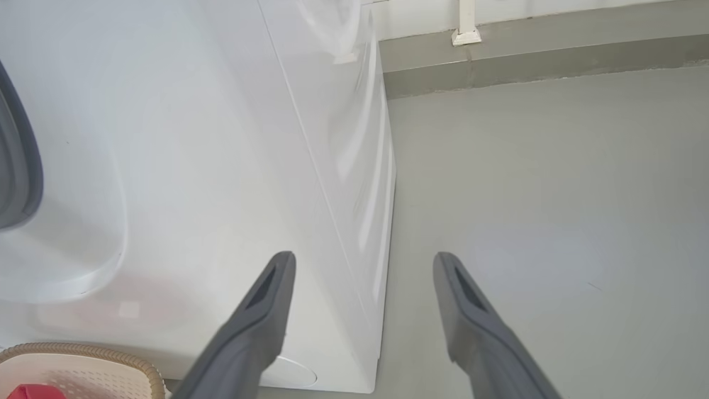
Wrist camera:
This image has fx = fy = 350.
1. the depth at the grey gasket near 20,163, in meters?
Roughly 0.194 m.
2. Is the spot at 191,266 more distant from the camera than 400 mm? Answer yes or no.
No.
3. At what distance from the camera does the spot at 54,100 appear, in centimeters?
I'd say 16.1 cm.
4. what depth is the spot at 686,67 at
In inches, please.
That's 27.2 in.
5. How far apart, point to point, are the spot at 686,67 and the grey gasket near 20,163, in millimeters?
The distance is about 1041 mm.
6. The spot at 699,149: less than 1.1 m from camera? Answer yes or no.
Yes.
